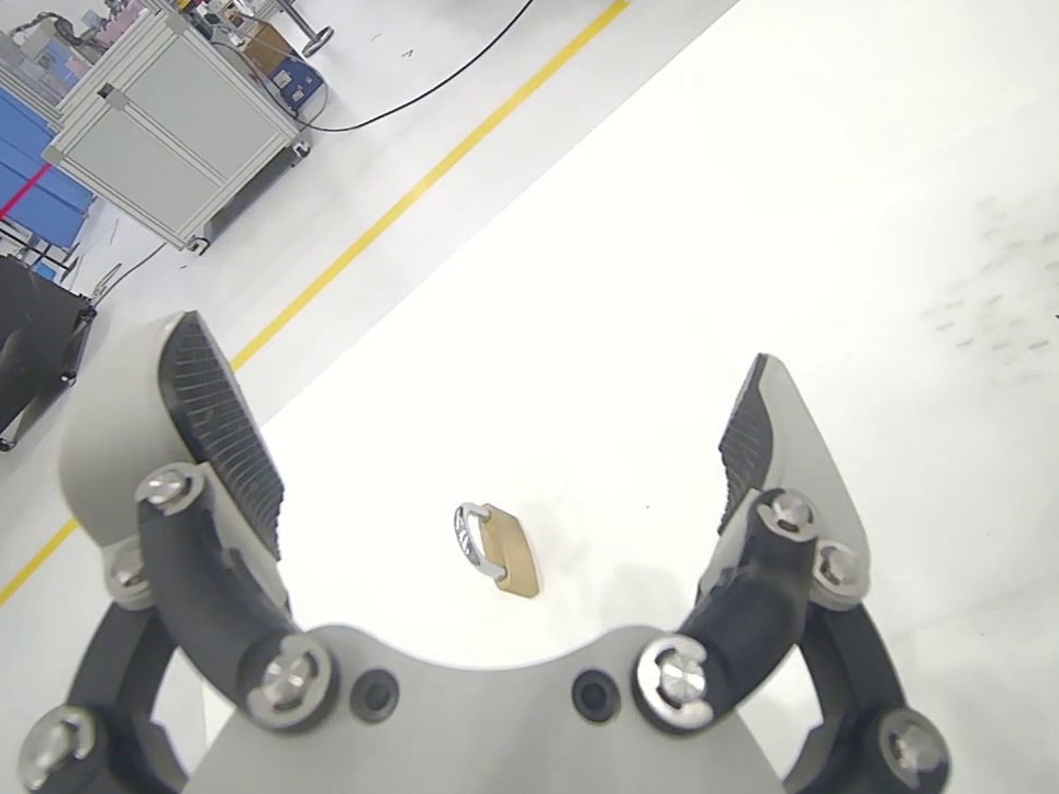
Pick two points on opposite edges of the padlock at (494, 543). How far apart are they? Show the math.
Physical span ≈ 5.3 cm
Edge pixels: (475, 504), (522, 598)
Apparent span = sqrt((522 - 475)^2 + (598 - 504)^2) = 105 px
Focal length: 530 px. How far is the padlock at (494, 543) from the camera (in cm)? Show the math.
Distance from the camera = focal length * physical span / apparent span = 530 * 5.3 / 105 = 26.8 cm
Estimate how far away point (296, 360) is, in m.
1.79
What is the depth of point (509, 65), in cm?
205.0
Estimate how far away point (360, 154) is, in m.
2.40
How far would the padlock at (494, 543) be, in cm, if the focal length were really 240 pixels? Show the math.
Distance from the camera = focal length * physical span / apparent span = 240 * 5.3 / 105 = 12.1 cm
